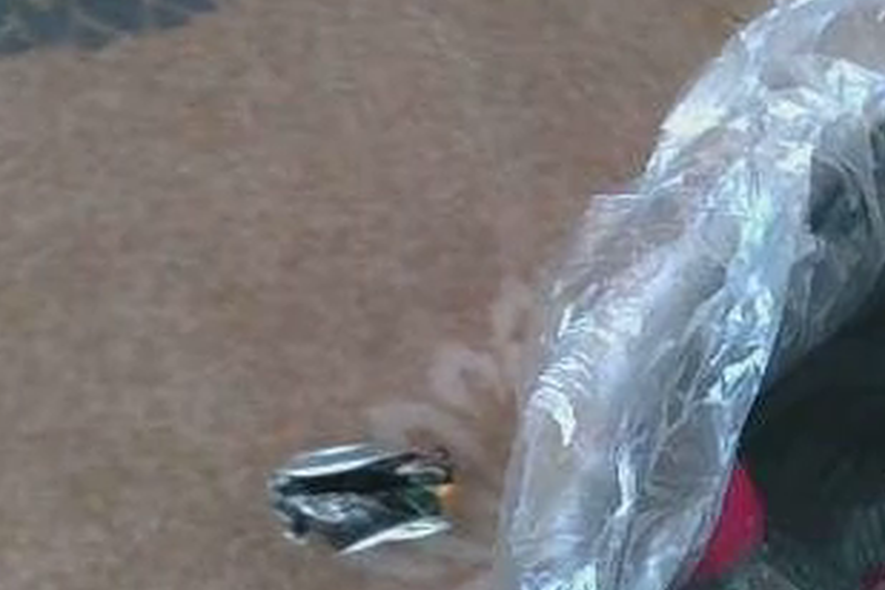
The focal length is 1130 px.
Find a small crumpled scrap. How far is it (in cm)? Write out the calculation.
Pixel: (356, 499)
Edges: (273, 498), (445, 498)
Size in the image = 445 - 273 = 172 px
Real size ≈ 7.2 cm
Distance from the camera = focal length × real size / size in the image = 1130 × 7.2 / 172 = 47.3 cm
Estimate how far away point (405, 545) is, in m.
0.519
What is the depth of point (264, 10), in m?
0.628
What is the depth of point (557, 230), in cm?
61.2
